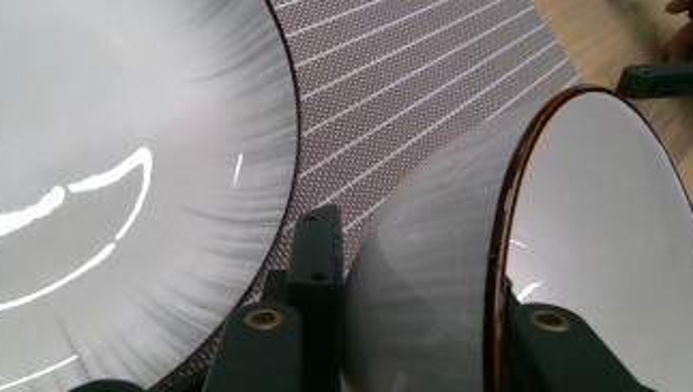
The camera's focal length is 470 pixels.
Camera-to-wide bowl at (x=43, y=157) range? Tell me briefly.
About 5.0 in.

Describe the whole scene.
A black gripper holds a pale, glossy bowl with a brown rim, tilted on its side, by its edge. To the left is a large, shiny, pale round dish, resting on a woven mat with light stripes. A wooden surface and part of a hand show in the upper right corner.

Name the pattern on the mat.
Light parallel stripes on a woven background

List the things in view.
A large pale dish, a brown-rimmed bowl, a mat, black gripper parts, a wooden surface, part of a hand and a dark object beside it are in view.

